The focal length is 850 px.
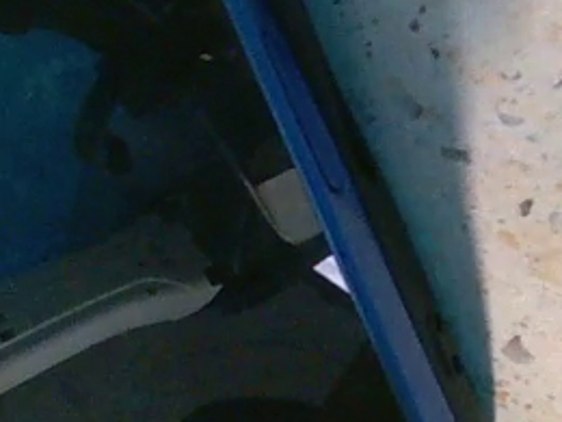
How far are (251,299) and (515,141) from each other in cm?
3.3

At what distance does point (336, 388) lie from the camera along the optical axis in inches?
3.54

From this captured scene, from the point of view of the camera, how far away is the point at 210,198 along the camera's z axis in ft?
0.308

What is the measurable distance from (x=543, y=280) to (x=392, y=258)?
0.016m

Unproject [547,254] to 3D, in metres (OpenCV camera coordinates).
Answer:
(0.029, 0.005, 0.091)

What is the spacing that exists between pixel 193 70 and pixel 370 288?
30 millimetres

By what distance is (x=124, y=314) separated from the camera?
0.102 m

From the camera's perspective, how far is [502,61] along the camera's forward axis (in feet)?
0.294

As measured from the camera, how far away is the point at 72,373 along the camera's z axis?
0.106m

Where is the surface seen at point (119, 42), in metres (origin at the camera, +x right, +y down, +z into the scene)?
(-0.018, -0.019, 0.095)

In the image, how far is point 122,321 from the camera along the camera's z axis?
102 mm

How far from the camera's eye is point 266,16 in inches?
3.49

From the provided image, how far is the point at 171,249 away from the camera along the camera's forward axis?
3.83 inches

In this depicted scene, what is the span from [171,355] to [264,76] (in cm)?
3.5

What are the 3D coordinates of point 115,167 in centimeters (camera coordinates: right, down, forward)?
(-1.9, -0.5, 9.9)

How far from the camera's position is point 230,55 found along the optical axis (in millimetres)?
89
